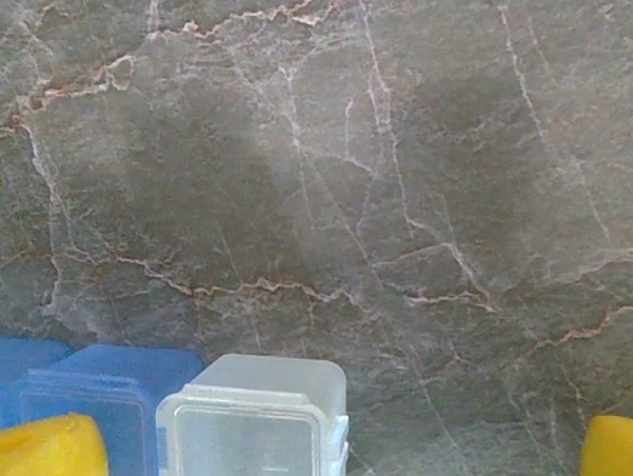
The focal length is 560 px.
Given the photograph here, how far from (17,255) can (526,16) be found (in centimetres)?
10.9

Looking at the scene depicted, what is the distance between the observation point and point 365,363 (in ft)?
0.347

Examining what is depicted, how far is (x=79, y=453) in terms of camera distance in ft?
0.290

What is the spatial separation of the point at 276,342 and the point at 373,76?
5.3 cm

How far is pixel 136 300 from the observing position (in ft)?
0.376

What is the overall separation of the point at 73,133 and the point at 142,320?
0.040 m

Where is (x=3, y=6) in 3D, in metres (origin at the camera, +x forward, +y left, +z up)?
(0.111, 0.062, 0.046)

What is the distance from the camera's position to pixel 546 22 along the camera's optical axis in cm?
9.0

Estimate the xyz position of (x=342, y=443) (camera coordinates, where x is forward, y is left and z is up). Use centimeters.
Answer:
(10.3, -0.5, -3.8)

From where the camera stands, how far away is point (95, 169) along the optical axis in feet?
0.368

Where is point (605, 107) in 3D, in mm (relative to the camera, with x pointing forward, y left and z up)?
(90, -48, 22)

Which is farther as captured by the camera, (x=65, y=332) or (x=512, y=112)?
(x=65, y=332)

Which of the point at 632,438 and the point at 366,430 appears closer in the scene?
the point at 632,438

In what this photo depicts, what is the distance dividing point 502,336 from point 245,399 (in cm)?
4.7

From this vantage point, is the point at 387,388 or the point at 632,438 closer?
the point at 632,438

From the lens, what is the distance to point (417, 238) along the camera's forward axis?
0.100 m

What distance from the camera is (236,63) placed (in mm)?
103

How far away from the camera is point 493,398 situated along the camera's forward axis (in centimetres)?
10.1

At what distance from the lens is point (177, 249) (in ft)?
0.364

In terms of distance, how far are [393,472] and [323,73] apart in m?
0.077

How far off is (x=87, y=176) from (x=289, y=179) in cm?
4.2
